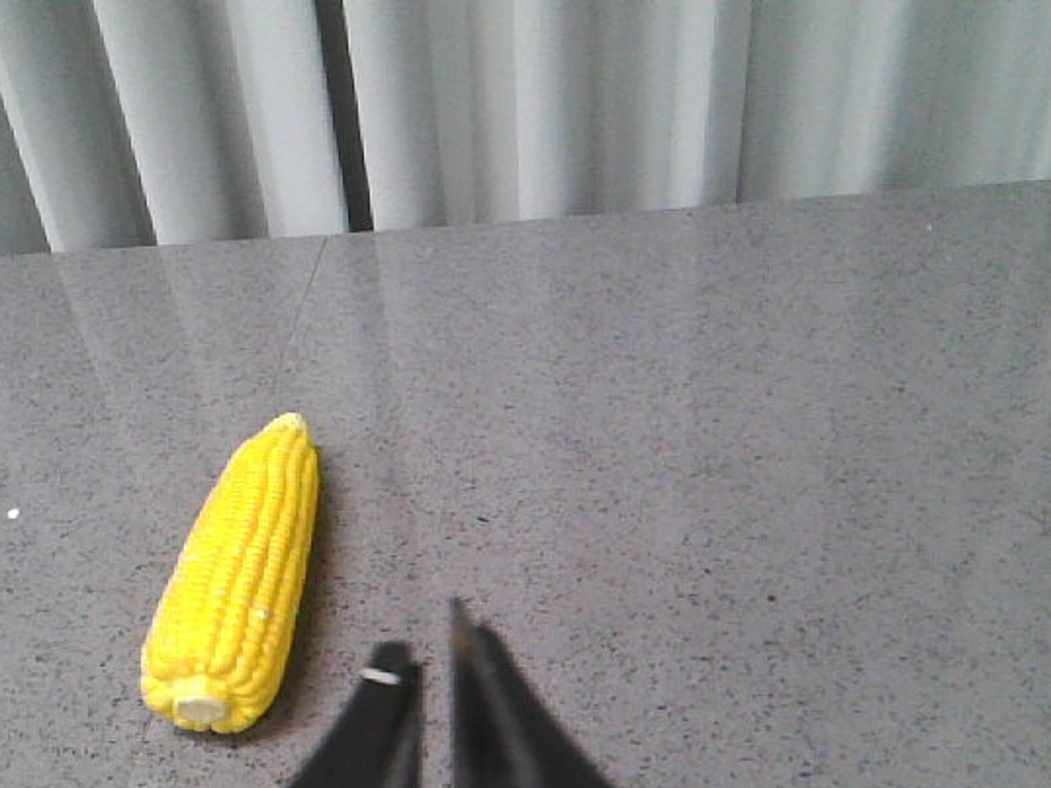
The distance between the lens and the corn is thirty-five centimetres.
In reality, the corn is five centimetres wide.
